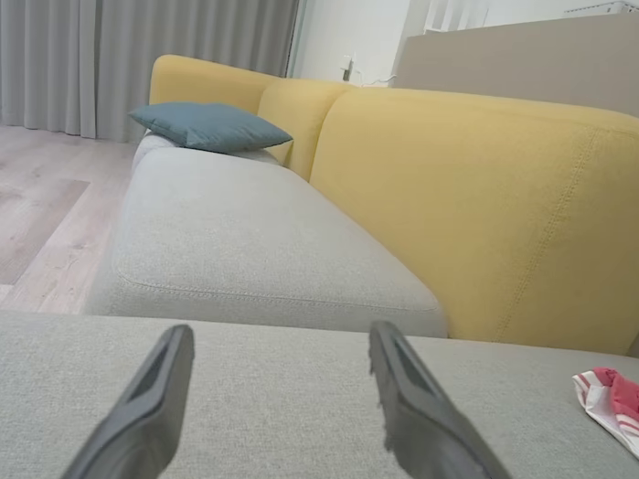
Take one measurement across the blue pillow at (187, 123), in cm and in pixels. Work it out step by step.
Physical size ~ 65.0 cm
Edges: (130, 115), (291, 138)
Apparent size = sqrt((291 - 130)**2 + (138 - 115)**2) = 163 px
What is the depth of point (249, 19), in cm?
329.4
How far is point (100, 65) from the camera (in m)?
3.217
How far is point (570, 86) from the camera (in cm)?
97.1
